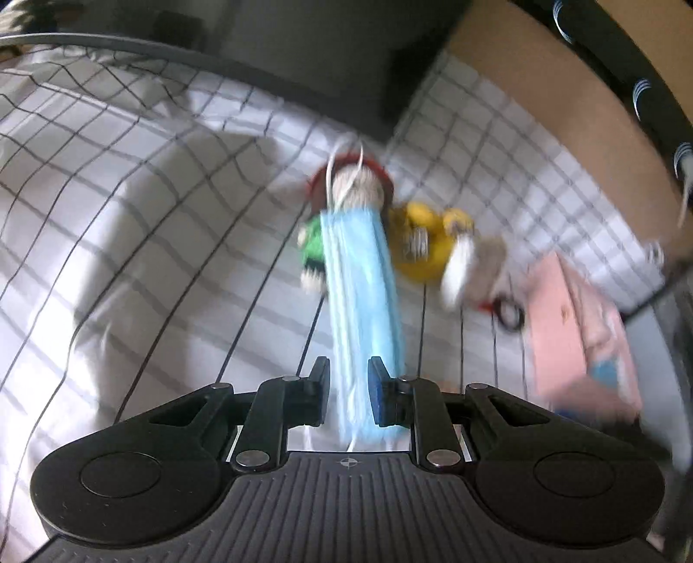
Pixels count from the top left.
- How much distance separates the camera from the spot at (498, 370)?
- About 29.3cm
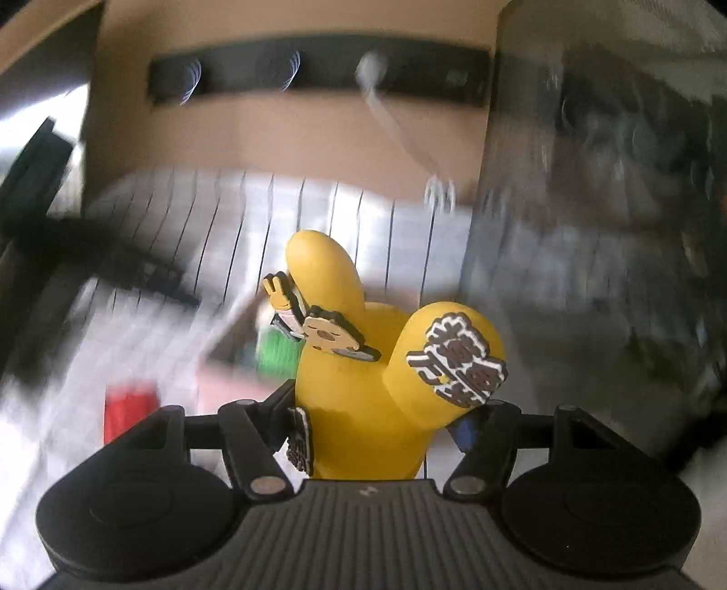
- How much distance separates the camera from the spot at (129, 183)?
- About 46.4cm
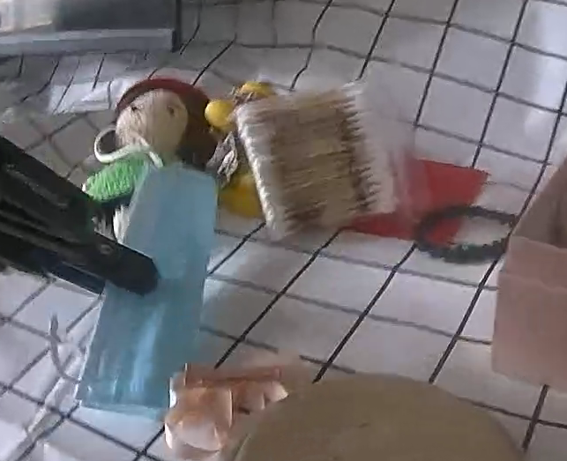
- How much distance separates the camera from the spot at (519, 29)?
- About 42.9cm
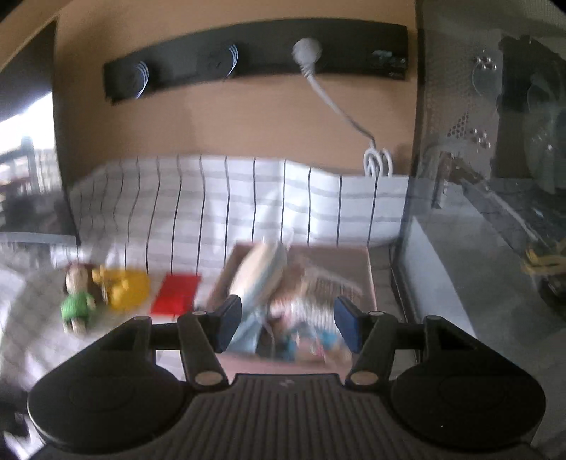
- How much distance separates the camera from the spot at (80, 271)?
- About 34.1cm
